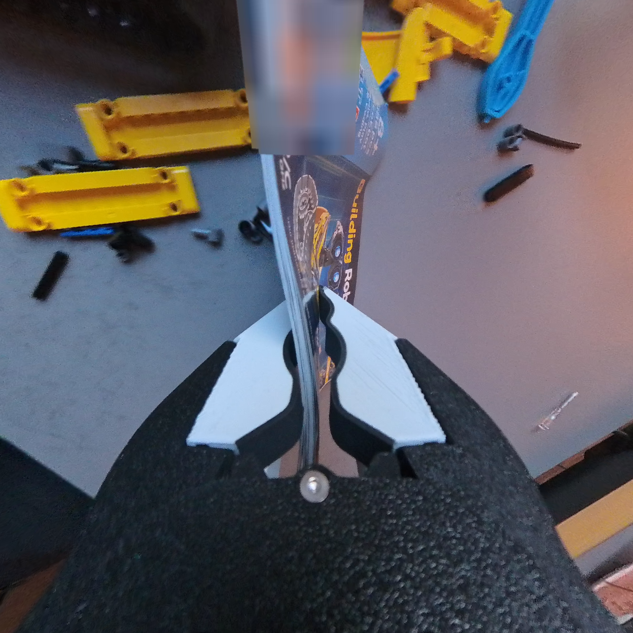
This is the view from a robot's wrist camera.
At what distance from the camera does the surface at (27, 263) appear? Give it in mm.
~145 millimeters
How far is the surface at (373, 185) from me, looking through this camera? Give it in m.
~0.18 meters
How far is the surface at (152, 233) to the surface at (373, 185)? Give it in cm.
~14 centimeters
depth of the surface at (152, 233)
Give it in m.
~0.15 meters
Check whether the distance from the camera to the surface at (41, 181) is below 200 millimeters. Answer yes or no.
yes
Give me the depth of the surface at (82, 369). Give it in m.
~0.17 meters
